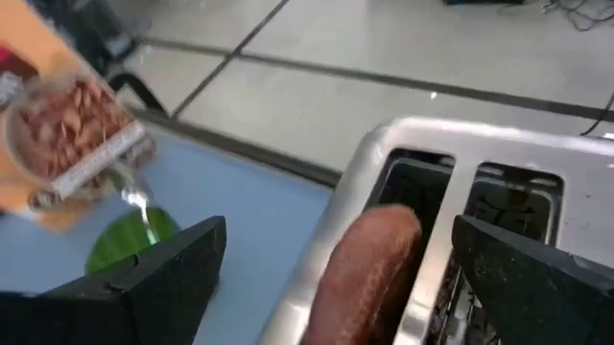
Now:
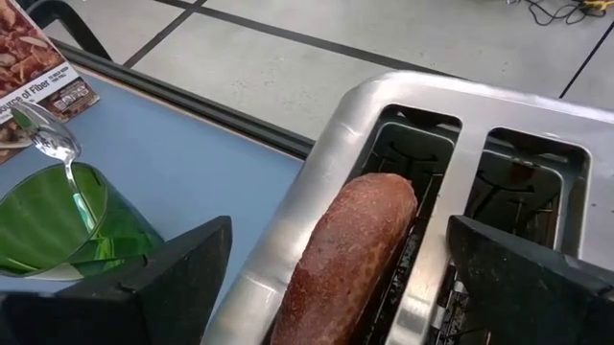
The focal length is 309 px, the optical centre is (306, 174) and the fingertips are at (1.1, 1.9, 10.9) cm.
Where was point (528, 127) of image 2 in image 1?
[511, 160]
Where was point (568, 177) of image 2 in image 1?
[556, 199]
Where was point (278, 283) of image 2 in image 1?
[308, 302]
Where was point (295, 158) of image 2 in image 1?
[329, 191]
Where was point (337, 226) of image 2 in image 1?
[349, 248]
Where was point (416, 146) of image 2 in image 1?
[424, 178]
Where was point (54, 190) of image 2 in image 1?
[133, 230]
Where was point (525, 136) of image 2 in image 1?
[508, 167]
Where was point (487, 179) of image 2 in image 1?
[491, 204]
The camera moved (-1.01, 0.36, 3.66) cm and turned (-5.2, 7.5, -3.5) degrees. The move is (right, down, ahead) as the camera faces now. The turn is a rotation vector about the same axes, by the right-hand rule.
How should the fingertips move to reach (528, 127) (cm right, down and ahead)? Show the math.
Match in image 1: (511, 160)
Lens distortion: small
Without the rotation = (511, 160) rotated by (5.2, -7.5, 3.5) degrees = (459, 144)
Shift in x = 459 − 528 = -69 px
Pixels from centre = 459 − 306 = 153 px
Depth = (focal length × move right − pixels from centre × move ahead) ÷ shift = (309 × (-1.01) − 153 × 3.66) ÷ (-69) = (-312.09 − 559.98) ÷ (-69) = -872.07 ÷ (-69) = 12.6 cm
Right of the camera = (x − centre x) × depth ÷ focal length = (528 − 306) × 12.6 ÷ 309 = 9.1 cm
Down from the camera = (y − centre y) × depth ÷ focal length = (127 − 174) × 12.6 ÷ 309 = -1.9 cm
Offset = (right, down, depth) − fingertips = (9.1, -1.9, 12.6) − (1.1, 1.9, 10.9) = (8.0, -3.8, 1.7) cm
Between the fingers? no
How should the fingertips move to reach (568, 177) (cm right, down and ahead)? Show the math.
Match in image 1: (556, 199)
Lens distortion: small
Without the rotation = (556, 199) rotated by (5.2, -7.5, 3.5) degrees = (493, 183)
Shift in x = 493 − 568 = -75 px
Pixels from centre = 493 − 306 = 187 px
Depth = (focal length × move right − pixels from centre × move ahead) ÷ shift = (309 × (-1.01) − 187 × 3.66) ÷ (-75) = (-312.09 − 684.42) ÷ (-75) = -996.51 ÷ (-75) = 13.3 cm
Right of the camera = (x − centre x) × depth ÷ focal length = (568 − 306) × 13.3 ÷ 309 = 11.3 cm
Down from the camera = (y − centre y) × depth ÷ focal length = (177 − 174) × 13.3 ÷ 309 = 0.1 cm
Offset = (right, down, depth) − fingertips = (11.3, 0.1, 13.3) − (1.1, 1.9, 10.9) = (10.2, -1.8, 2.4) cm
Between the fingers? no
